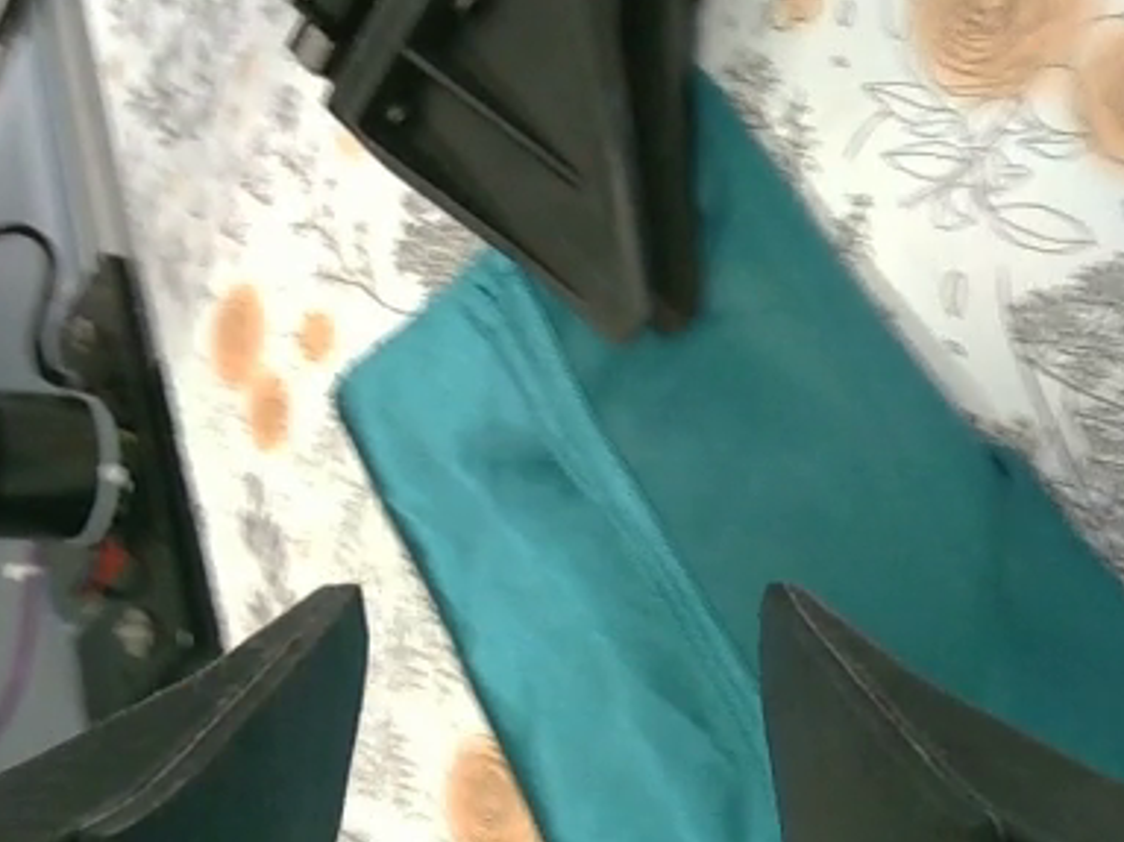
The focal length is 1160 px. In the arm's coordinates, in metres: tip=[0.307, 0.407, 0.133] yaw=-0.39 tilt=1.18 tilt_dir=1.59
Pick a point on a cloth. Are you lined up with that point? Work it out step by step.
Cloth: at (600, 500)
Going straight down, the gripper lands at: (938, 617)
Offset right in the image ≈ -0.090 m
Offset up in the image ≈ 0.030 m
Image right, in the arm's axes = (cos(yaw), sin(yaw)) = (cos(-0.39), sin(-0.39)) = (0.925, -0.380)
Image up, in the arm's axes = (-sin(yaw), cos(yaw)) = (0.380, 0.925)
Move = offset right × image right + offset up × image up = -0.090 × (0.925, -0.380) + 0.030 × (0.380, 0.925) = (-0.072, 0.062) m
Goal = tip + move = (0.307, 0.407) + (-0.072, 0.062) = (0.235, 0.469) m
Length of the move = √((-0.072)² + 0.062²) = 0.095 m
Lined up (within 0.02 m)? 0.095 ≥ 0.02, so no
